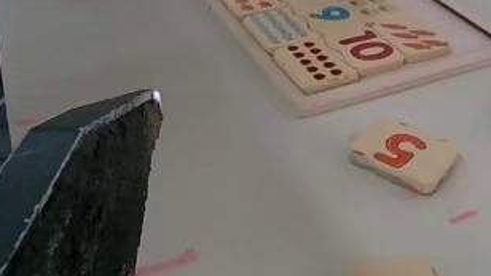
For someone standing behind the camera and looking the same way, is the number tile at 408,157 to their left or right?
Right.
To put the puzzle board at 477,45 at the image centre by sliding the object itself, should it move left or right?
Left.
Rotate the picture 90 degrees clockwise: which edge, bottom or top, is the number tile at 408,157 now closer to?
Bottom.
